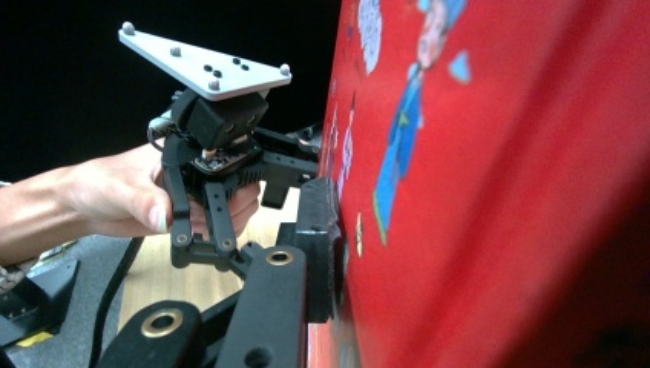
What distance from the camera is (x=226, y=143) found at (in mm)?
217

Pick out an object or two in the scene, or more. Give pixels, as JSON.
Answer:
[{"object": "cover", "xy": [498, 190]}]

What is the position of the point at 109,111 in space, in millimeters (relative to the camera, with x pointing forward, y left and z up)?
(965, 625, 212)

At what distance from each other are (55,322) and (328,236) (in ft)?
4.41

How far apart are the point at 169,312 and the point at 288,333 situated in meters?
0.03

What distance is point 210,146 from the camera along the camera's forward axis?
8.09 inches

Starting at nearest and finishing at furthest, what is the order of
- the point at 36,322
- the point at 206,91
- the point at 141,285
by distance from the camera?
1. the point at 206,91
2. the point at 141,285
3. the point at 36,322

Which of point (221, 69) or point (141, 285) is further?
point (141, 285)

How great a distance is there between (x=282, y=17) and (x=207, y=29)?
25.2cm

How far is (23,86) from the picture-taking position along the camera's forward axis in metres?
0.83

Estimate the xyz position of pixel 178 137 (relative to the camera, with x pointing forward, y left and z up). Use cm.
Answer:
(20.5, 9.0, 2.9)

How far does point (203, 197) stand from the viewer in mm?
199

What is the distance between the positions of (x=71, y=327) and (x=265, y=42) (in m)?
1.10

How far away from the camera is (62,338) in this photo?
1009 mm

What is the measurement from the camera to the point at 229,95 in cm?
18.6

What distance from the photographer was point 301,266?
0.260 ft

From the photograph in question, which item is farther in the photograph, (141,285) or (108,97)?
(108,97)

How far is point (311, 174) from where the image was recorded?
24.3 centimetres
